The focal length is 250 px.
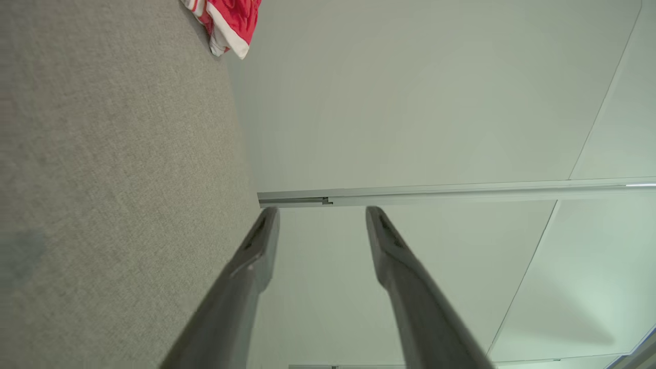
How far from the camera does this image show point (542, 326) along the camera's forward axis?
3.902ft

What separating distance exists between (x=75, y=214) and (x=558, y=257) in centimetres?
137.8

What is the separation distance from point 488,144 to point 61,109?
2.962ft

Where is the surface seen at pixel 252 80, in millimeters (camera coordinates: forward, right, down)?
(652, -198, -305)

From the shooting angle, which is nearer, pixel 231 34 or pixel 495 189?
pixel 231 34

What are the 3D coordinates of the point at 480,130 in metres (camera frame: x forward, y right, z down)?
(0.739, 0.456, -0.198)

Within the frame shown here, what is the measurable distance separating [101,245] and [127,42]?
13.4cm

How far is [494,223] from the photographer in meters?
0.893

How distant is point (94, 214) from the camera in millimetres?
134

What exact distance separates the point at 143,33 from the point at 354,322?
122.9cm

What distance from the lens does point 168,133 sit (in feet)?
0.659

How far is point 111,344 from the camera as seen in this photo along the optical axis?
0.139m

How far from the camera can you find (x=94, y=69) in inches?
5.36

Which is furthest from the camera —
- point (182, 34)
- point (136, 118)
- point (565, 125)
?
point (565, 125)

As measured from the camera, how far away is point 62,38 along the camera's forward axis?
11.8 centimetres

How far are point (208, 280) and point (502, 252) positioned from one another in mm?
1071

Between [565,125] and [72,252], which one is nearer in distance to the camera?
[72,252]

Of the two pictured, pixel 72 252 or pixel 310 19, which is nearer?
pixel 72 252

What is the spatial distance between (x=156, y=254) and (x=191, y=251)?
4.4 cm

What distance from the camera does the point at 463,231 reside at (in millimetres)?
907

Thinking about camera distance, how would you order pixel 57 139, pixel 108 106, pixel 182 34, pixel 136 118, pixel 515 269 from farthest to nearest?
pixel 515 269 > pixel 182 34 > pixel 136 118 > pixel 108 106 > pixel 57 139

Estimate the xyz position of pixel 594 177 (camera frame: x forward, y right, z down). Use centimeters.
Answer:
(81.0, 90.7, -6.9)

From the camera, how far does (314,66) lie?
64.4 centimetres
